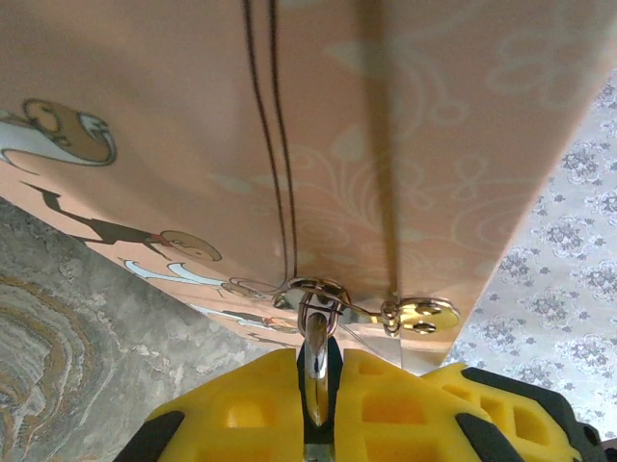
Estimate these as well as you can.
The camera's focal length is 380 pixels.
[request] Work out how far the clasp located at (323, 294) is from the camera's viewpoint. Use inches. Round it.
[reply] 3
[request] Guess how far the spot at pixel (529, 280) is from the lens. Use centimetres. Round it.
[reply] 60
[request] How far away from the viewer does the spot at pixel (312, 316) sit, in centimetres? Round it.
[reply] 8
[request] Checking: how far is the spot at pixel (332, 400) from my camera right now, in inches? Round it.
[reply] 3
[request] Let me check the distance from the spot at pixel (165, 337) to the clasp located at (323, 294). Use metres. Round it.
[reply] 0.10
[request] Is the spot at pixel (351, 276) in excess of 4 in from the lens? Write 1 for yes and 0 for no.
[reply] 0
